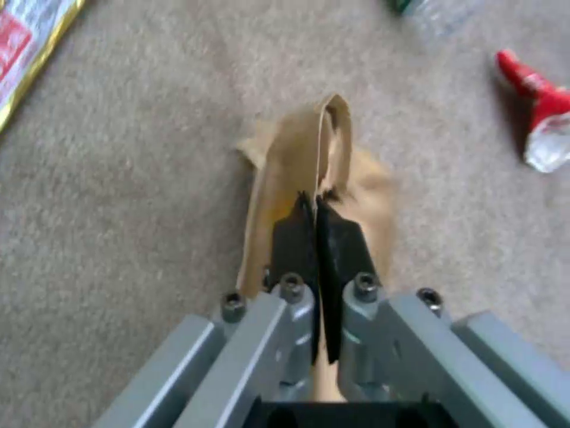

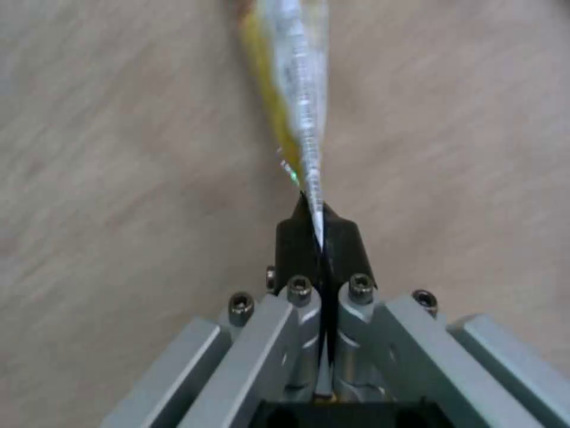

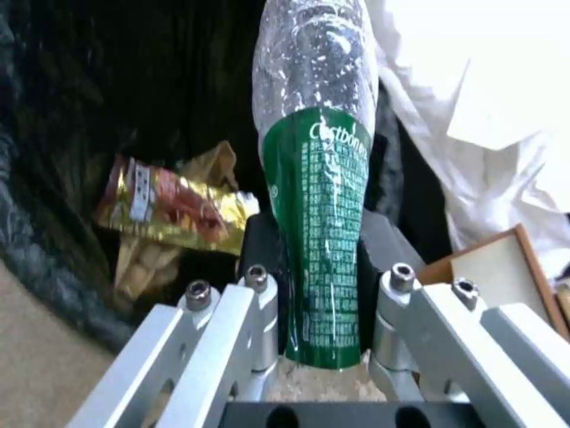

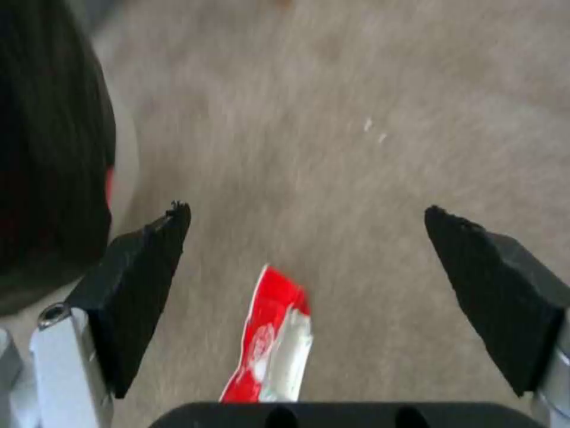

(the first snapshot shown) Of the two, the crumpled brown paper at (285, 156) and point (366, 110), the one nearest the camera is the crumpled brown paper at (285, 156).
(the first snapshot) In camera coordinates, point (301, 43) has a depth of 20.7 cm.
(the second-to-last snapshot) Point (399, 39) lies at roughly 55.4 cm from the camera.
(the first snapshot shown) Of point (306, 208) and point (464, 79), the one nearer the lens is point (306, 208).
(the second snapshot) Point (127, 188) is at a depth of 13.5 cm.
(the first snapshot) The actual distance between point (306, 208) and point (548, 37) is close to 51.5 cm.
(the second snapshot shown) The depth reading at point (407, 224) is 17.4 cm.
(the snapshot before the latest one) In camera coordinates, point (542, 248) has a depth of 80.4 cm.
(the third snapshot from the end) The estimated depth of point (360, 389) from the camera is 9.8 cm.
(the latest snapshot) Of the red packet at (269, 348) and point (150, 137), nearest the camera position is the red packet at (269, 348).
